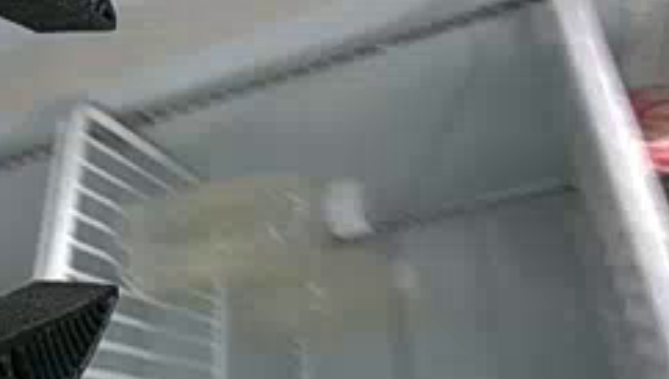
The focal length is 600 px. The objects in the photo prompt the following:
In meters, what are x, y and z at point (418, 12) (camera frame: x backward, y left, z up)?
(-0.326, -0.046, 0.098)

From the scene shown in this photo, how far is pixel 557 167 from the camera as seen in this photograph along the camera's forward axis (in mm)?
529

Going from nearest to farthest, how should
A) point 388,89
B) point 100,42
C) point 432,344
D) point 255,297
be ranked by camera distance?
point 100,42 → point 388,89 → point 255,297 → point 432,344

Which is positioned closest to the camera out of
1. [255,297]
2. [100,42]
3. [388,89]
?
[100,42]

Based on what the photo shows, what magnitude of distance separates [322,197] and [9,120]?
213 mm

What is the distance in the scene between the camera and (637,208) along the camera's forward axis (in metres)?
0.223

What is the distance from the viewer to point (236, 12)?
12.49 inches

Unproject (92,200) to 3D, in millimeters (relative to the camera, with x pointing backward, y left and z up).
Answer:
(-360, 146, -6)

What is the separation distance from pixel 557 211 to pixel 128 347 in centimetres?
40.2

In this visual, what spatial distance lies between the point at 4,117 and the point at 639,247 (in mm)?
367

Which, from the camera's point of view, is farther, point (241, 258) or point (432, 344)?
point (432, 344)

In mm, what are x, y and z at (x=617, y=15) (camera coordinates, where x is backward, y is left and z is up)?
(-341, -162, 100)

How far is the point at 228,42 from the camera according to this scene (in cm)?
33.6

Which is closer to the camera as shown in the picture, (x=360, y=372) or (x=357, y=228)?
(x=357, y=228)

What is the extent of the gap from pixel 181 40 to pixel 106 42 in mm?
41

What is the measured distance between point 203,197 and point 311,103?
0.100 metres

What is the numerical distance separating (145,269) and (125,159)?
3.11 inches

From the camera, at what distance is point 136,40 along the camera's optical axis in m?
0.329

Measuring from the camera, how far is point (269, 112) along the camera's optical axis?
0.404m

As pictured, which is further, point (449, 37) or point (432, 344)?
point (432, 344)

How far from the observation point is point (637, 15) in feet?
1.124

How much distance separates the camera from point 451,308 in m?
0.584

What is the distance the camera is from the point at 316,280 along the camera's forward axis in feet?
1.478
